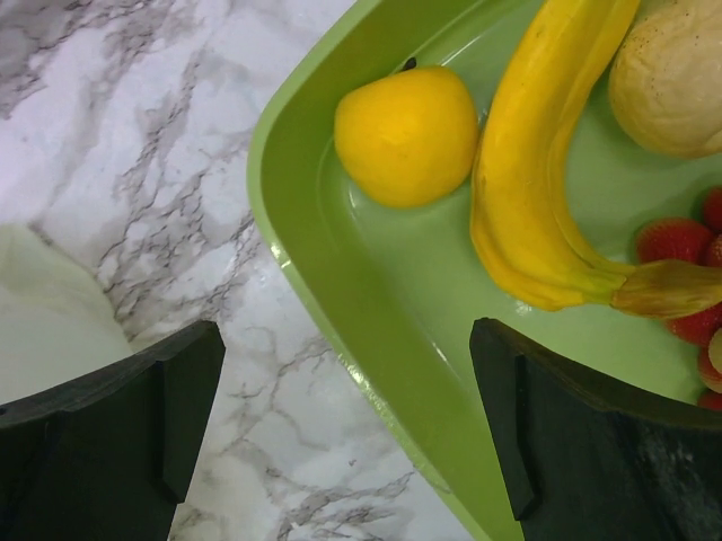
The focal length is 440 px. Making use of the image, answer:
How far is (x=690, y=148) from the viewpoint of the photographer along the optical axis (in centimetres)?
21.1

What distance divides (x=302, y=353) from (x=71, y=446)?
0.868 ft

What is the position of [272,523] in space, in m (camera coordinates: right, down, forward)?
(-0.077, 0.212, 0.371)

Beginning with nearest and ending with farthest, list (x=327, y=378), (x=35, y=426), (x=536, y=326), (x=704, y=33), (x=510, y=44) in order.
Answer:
(x=35, y=426), (x=704, y=33), (x=510, y=44), (x=536, y=326), (x=327, y=378)

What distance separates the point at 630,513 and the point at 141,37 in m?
0.377

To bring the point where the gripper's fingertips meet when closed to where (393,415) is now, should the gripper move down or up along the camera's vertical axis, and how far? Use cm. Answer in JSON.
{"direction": "down", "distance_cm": 5.8}

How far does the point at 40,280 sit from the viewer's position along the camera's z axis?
353 mm

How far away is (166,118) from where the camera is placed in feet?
1.051

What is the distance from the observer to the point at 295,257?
23.8cm

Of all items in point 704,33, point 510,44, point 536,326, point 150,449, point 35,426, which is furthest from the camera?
point 536,326

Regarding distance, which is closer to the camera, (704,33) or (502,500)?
(704,33)

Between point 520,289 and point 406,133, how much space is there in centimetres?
10.5

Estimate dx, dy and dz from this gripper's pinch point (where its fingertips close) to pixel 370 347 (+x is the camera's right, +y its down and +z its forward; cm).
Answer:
(1.0, 2.4, 10.8)

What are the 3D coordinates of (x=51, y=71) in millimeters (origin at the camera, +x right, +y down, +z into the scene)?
(-236, -152, 330)

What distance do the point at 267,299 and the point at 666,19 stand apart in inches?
11.11

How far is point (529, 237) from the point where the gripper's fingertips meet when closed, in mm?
125

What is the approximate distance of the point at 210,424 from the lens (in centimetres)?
36.4

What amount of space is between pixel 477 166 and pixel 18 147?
35.7 centimetres

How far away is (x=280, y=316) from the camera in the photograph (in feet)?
1.092

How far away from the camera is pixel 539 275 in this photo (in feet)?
0.753

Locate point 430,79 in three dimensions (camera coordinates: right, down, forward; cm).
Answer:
(3.3, -9.5, 21.7)

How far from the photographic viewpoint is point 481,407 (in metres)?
0.311

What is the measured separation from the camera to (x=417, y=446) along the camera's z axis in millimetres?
242

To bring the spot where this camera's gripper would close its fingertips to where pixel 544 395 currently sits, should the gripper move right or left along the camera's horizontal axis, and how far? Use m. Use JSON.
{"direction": "right", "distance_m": 0.044}

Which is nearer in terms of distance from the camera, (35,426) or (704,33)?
(35,426)
